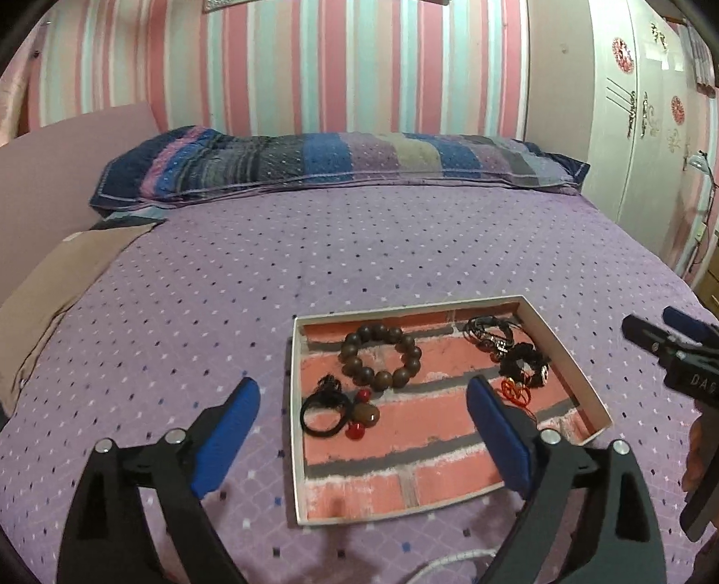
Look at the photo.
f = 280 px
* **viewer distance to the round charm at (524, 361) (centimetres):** 32
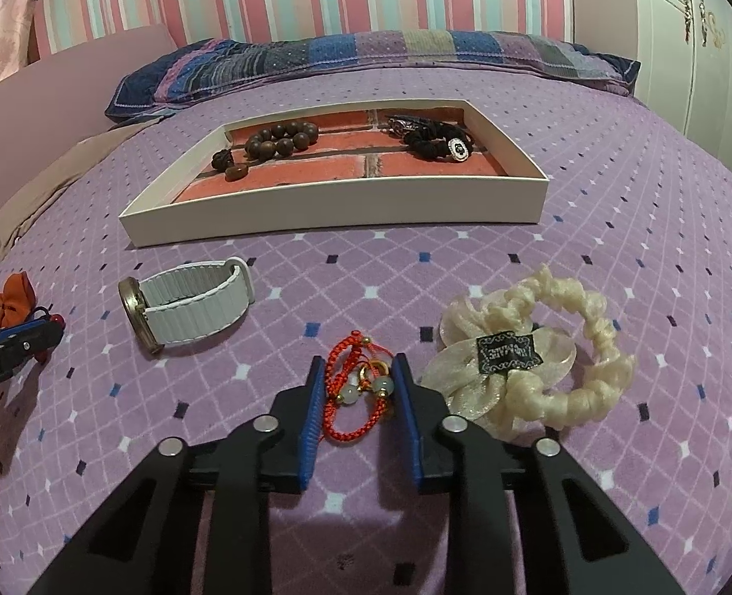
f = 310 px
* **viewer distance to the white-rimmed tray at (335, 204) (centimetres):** 19
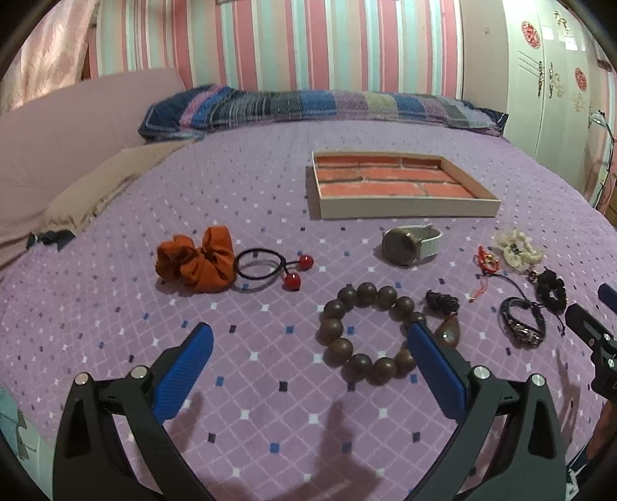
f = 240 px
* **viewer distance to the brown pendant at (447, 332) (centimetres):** 17
